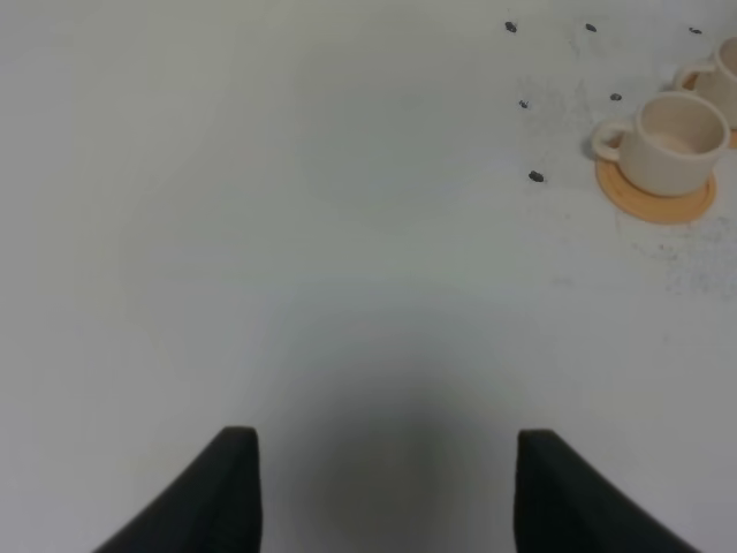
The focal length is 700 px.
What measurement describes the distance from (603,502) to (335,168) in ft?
1.158

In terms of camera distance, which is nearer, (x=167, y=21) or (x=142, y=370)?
(x=142, y=370)

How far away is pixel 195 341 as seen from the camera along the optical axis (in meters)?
0.362

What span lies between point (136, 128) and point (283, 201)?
0.107 metres

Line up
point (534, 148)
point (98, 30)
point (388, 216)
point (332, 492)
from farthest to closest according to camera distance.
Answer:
point (98, 30)
point (534, 148)
point (388, 216)
point (332, 492)

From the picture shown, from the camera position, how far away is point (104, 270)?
380 millimetres

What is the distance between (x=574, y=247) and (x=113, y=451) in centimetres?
27.1

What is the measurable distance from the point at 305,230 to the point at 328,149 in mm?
65

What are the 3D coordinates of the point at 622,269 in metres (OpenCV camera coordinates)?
(0.142, -0.007, 0.404)

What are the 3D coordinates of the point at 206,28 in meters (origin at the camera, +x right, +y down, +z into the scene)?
(-0.117, -0.175, 0.489)

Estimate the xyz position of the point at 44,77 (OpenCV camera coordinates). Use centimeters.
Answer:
(-21.3, -13.1, 45.3)

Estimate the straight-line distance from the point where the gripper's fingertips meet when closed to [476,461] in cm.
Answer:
22.7

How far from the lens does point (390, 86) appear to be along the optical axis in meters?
0.471

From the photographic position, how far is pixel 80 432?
333 mm

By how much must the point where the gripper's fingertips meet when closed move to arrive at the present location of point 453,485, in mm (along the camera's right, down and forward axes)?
(34, 67, 209)

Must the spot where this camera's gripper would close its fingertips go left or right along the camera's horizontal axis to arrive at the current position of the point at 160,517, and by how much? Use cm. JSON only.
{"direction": "left", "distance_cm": 3.1}

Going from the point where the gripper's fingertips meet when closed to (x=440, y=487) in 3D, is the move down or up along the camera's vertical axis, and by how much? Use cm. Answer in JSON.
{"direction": "down", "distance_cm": 6.8}

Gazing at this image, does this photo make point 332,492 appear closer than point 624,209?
Yes

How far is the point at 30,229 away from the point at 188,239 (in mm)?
86

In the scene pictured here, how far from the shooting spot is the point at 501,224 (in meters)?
0.416

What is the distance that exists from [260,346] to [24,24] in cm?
29.9

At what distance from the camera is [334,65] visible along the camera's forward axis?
47.8 centimetres

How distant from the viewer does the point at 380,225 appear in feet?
1.343

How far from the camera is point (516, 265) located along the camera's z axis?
401mm

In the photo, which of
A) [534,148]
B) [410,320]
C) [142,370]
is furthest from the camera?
[534,148]

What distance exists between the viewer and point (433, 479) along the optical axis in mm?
333

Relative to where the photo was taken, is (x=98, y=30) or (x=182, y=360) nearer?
(x=182, y=360)
